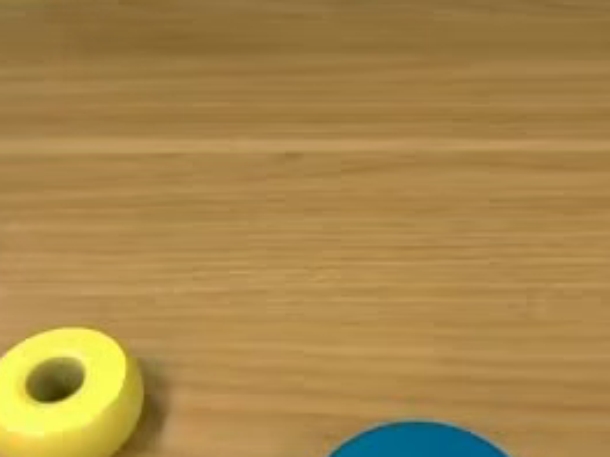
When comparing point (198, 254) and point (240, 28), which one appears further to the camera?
point (240, 28)

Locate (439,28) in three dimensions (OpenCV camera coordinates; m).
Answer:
(0.078, -0.116, 0.512)

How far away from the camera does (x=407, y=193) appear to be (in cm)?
38.9

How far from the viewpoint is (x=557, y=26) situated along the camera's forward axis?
0.510 meters

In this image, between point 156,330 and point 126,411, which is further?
point 156,330

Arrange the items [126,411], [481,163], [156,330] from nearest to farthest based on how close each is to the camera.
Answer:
[126,411] → [156,330] → [481,163]

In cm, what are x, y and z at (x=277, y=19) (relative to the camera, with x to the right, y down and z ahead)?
(-1.7, -12.4, 52.7)

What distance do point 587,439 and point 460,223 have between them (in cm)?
11.1

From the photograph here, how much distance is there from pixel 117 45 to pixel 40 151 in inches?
4.31

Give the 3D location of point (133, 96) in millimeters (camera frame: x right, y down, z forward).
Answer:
(-88, -68, 461)

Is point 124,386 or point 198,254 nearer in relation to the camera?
point 124,386

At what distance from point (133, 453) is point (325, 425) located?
0.196 feet

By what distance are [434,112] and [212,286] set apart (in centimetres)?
15.6

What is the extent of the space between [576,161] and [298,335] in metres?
0.162

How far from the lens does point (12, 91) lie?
0.469 m

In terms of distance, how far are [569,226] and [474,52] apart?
0.503 ft

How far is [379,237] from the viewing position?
1.203 ft

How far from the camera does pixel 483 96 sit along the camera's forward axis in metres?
0.450

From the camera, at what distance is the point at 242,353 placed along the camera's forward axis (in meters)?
0.320

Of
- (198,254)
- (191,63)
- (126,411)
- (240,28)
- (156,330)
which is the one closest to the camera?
(126,411)

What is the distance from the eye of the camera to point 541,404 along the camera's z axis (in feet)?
0.976

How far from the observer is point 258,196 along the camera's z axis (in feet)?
1.283

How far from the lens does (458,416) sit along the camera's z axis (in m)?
0.296
